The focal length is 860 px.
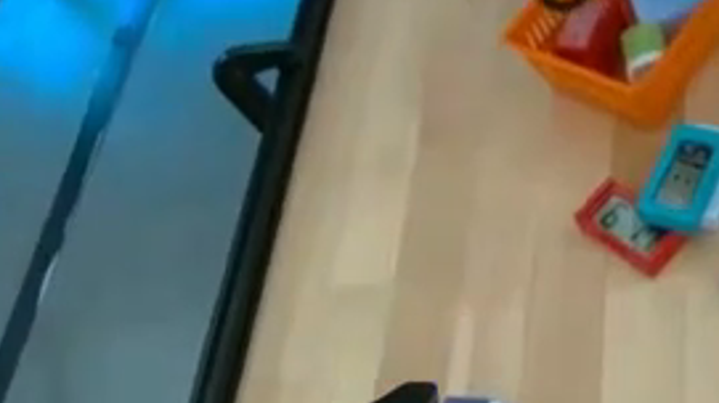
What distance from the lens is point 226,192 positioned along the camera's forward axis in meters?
1.997

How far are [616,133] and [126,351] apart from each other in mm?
1500

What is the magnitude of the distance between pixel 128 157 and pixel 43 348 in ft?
1.621

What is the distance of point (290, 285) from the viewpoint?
60.5cm

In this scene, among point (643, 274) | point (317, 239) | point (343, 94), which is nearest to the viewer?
point (643, 274)

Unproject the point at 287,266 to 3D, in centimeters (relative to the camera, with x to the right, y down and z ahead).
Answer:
(-4.6, 4.6, 61.5)

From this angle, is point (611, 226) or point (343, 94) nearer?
point (611, 226)

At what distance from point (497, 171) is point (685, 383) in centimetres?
20.1

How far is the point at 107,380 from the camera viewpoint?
184.4 centimetres

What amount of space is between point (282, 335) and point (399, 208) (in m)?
0.115

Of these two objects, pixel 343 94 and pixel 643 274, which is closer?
pixel 643 274

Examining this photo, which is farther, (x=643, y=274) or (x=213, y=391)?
(x=213, y=391)

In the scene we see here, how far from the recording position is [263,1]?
234.4 centimetres

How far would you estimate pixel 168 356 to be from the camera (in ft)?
5.920

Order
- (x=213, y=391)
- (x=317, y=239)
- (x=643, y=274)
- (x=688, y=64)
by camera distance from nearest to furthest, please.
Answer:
1. (x=643, y=274)
2. (x=688, y=64)
3. (x=213, y=391)
4. (x=317, y=239)

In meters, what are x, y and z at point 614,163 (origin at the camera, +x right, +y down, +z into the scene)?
(0.162, -0.026, 0.533)

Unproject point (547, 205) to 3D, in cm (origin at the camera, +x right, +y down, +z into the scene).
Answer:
(12.1, 0.2, 54.1)

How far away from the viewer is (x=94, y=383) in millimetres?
1855

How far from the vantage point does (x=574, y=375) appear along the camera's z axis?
0.469 meters

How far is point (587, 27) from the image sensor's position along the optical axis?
550 mm

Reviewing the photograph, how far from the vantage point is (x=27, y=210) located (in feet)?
7.434

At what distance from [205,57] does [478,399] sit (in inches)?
76.94

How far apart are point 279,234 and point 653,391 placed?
29.7 cm
